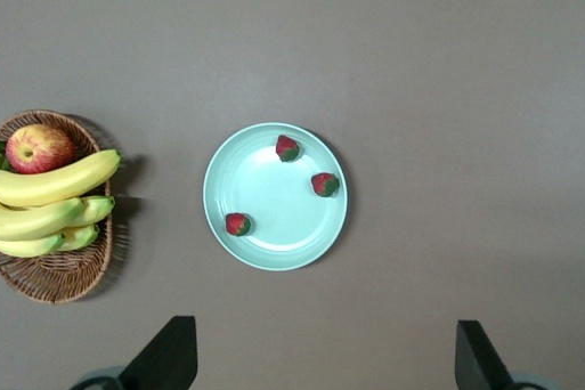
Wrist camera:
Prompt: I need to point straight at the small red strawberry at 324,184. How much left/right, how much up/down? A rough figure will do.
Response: 1 in to the left; 1 in up

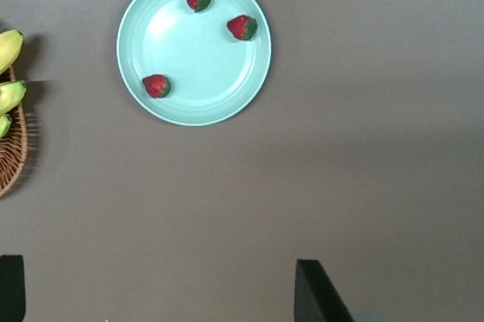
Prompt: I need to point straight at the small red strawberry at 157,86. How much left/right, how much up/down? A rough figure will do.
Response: 1 in to the left; 2 in up

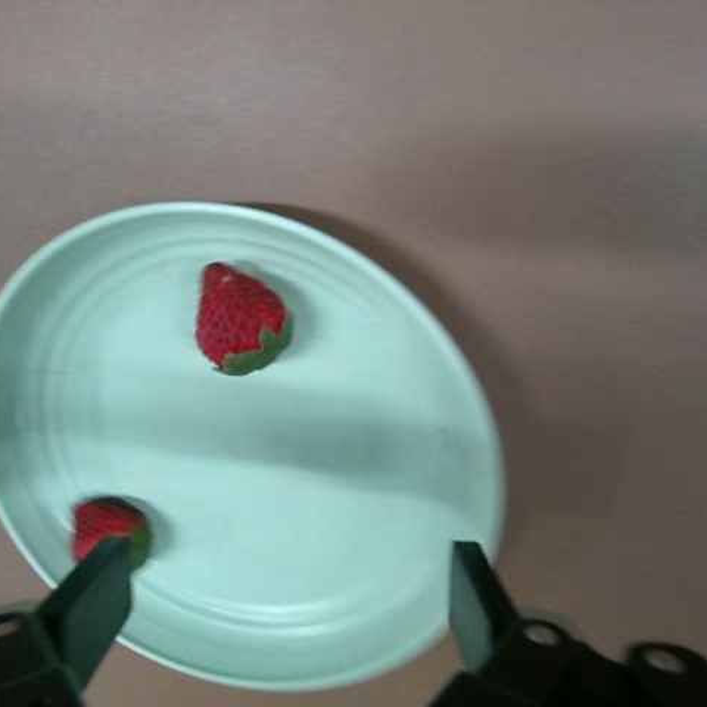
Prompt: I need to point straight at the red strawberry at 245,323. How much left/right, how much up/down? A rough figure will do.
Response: 1 in to the left; 3 in up

